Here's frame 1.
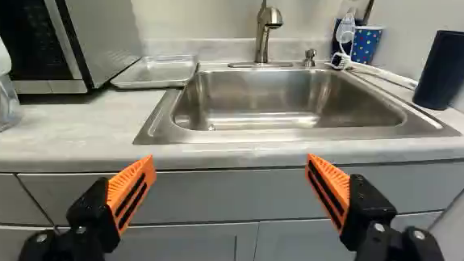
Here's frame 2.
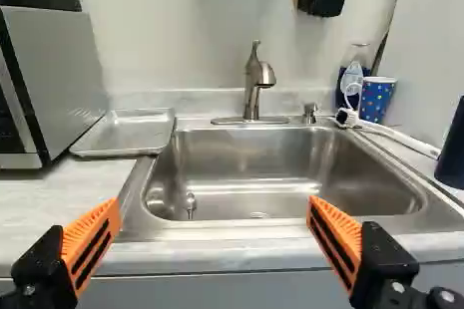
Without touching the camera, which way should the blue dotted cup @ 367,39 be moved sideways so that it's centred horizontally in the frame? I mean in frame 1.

left

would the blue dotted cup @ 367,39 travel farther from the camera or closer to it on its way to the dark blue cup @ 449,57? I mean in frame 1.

closer

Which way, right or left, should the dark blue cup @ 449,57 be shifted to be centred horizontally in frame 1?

left

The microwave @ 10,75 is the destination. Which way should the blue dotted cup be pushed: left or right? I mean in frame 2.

left

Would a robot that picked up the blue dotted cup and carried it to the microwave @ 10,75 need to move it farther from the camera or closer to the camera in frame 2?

closer

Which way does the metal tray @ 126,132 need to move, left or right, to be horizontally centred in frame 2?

right

